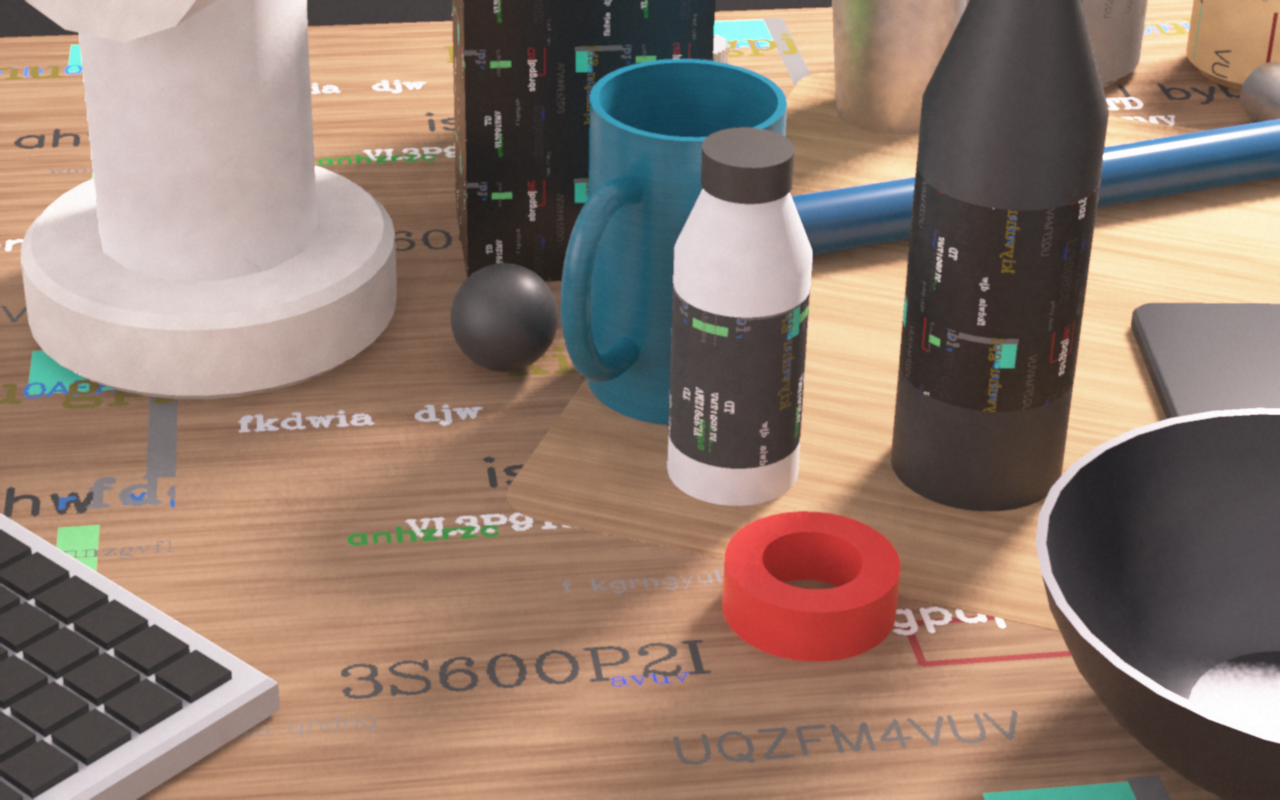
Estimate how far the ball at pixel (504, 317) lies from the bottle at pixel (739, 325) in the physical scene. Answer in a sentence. The segment joining the bottle at pixel (739, 325) and the ball at pixel (504, 317) has a length of 118mm.
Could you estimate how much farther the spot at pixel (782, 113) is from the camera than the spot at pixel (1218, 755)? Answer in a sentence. Relative to the camera, the spot at pixel (782, 113) is deeper than the spot at pixel (1218, 755) by 187mm.
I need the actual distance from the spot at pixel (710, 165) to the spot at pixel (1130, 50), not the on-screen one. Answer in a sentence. The segment joining the spot at pixel (710, 165) and the spot at pixel (1130, 50) has a length of 413mm.
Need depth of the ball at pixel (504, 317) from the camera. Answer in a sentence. The camera is separated from the ball at pixel (504, 317) by 893mm.
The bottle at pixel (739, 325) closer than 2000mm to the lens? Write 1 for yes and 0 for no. 1
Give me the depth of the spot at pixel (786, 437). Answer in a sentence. The estimated depth of the spot at pixel (786, 437) from the camera is 840mm.
